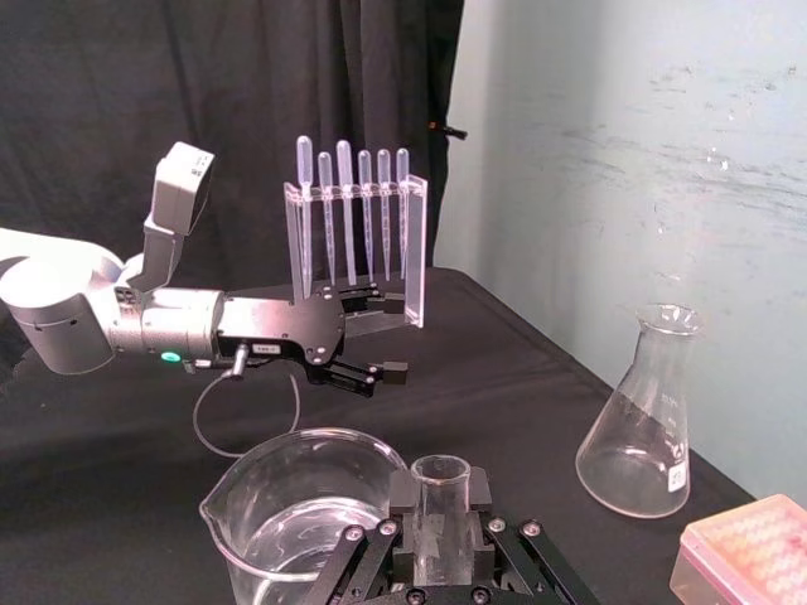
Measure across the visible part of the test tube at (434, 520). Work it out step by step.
True size ~ 1.7 cm
Opposite edges: (414, 521), (469, 519)
Size in the image = sqrt((469 - 414)**2 + (521 - 519)**2) = 55 px
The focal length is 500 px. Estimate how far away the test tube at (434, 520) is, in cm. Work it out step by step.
Distance from the camera = focal length * true size / size in the image = 500 * 1.7 / 55 = 15.5 cm
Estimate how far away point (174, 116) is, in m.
1.076
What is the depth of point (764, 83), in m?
0.585
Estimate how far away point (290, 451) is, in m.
0.274
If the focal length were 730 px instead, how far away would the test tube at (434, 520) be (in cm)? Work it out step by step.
Distance from the camera = focal length * true size / size in the image = 730 * 1.7 / 55 = 22.6 cm
